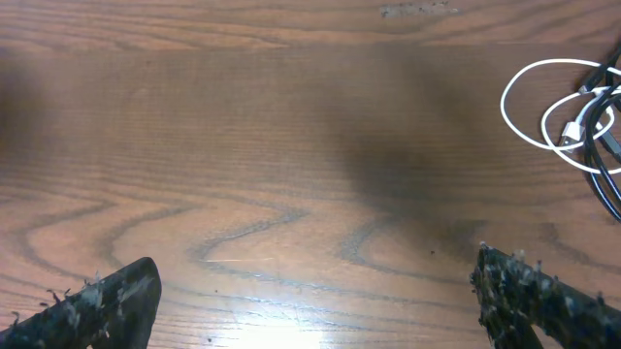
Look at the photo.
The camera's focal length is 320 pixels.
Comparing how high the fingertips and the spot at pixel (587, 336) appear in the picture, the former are higher.
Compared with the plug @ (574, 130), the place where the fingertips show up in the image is lower.
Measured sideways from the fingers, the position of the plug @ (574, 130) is 244 mm right.
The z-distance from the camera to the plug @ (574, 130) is 286 mm.
